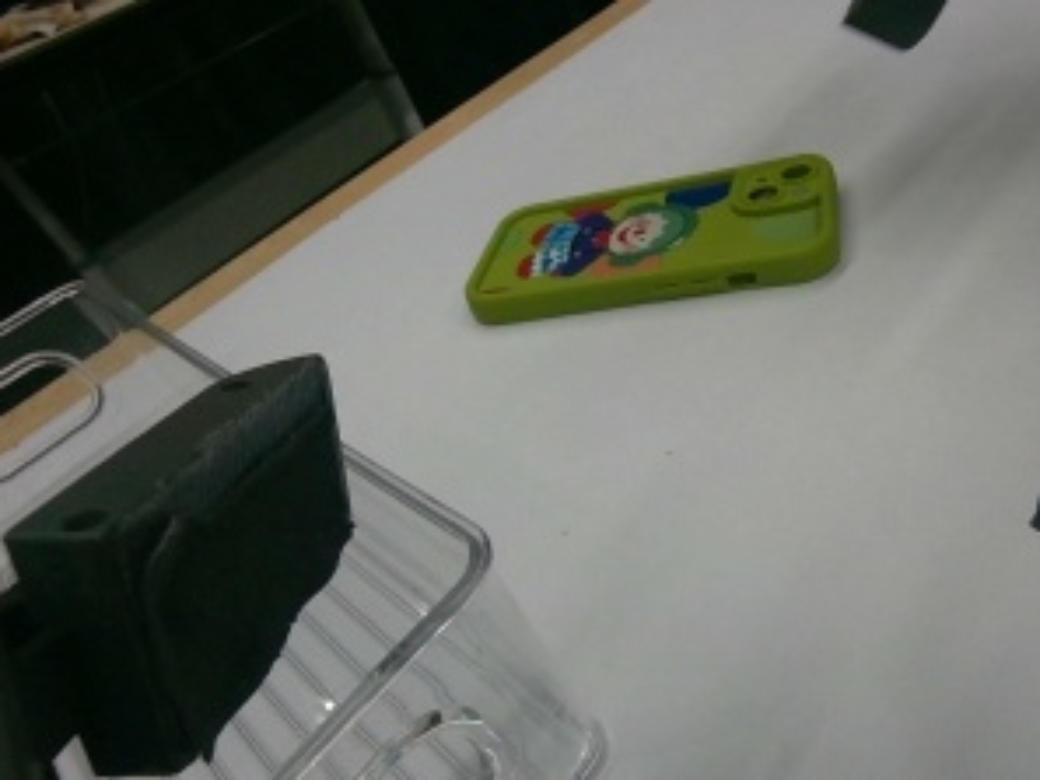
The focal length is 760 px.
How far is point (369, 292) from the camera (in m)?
0.368
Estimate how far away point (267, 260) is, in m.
0.475
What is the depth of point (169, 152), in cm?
157.1
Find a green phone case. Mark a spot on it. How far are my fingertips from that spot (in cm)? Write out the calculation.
Where the fingertips would meet: pixel (710, 463), depth ≈ 11.2 cm
Green phone case: pixel (730, 229), depth ≈ 29.6 cm
Ahead = object depth - fingertip depth = 29.6 - 11.2 = 18.4 cm
Right of the fingertips ≈ 2.5 cm
Down from the fingertips ≈ -8.1 cm
Distance = √(ahead² + right² + down²) = √(18.4² + 2.5² + (-8.1)²) = 20.3 cm
